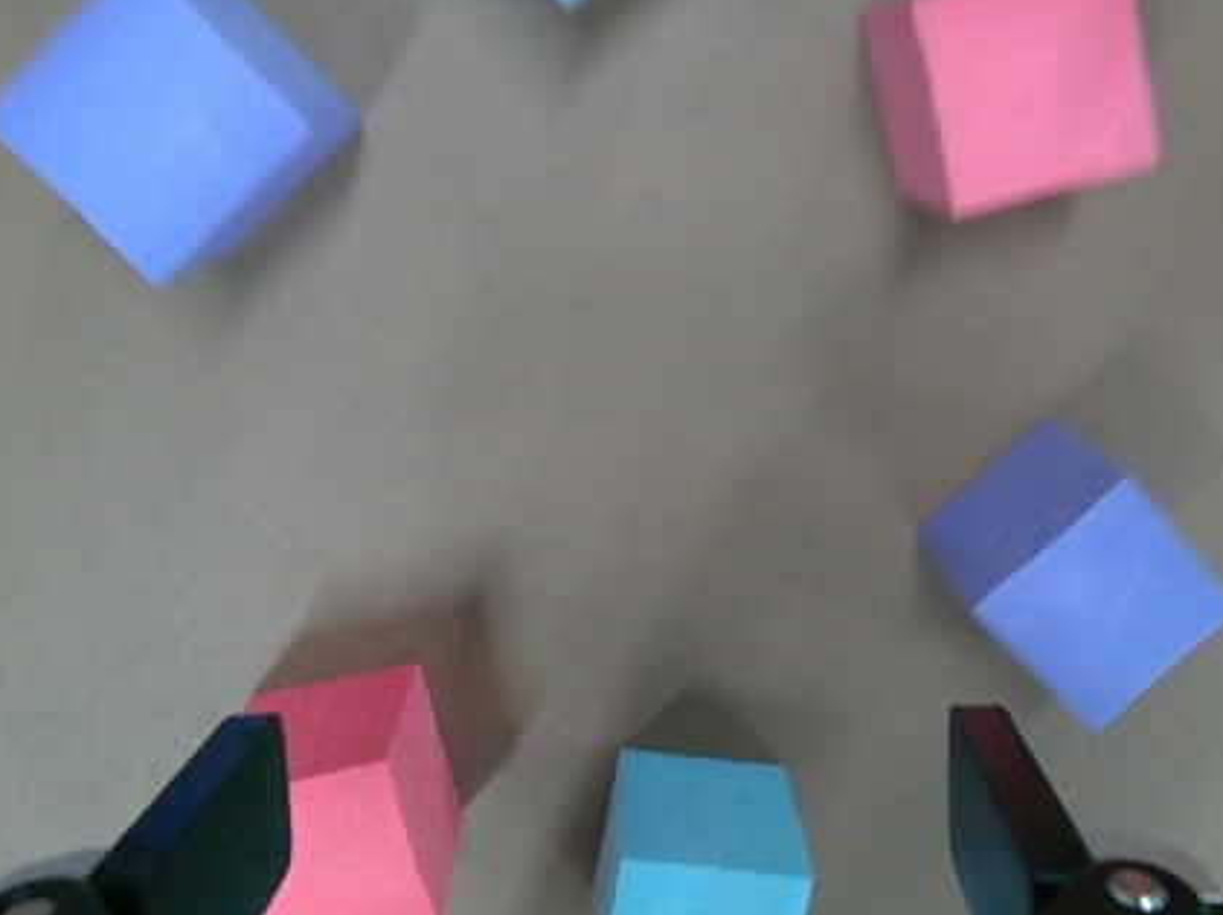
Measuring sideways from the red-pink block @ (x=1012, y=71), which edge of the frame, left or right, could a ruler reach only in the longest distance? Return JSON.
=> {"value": "left"}
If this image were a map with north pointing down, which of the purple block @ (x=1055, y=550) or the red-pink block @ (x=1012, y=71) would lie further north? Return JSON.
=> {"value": "the purple block"}
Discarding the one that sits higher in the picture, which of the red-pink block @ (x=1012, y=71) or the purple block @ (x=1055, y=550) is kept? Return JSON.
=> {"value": "the purple block"}
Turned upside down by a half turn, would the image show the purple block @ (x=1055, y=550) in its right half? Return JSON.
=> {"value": "no"}
